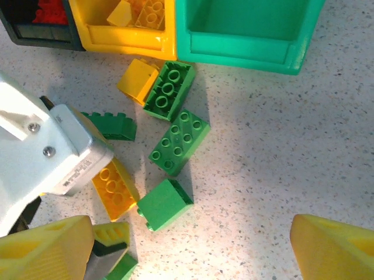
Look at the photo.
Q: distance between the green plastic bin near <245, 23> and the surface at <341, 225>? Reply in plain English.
Straight line: 24.6 cm.
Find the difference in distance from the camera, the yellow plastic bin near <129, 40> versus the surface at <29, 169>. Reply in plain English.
13.1 cm farther.
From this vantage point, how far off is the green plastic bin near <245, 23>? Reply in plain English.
Somewhere near 25.9 cm.
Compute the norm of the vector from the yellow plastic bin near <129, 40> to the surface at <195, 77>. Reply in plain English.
Close to 8.3 cm.
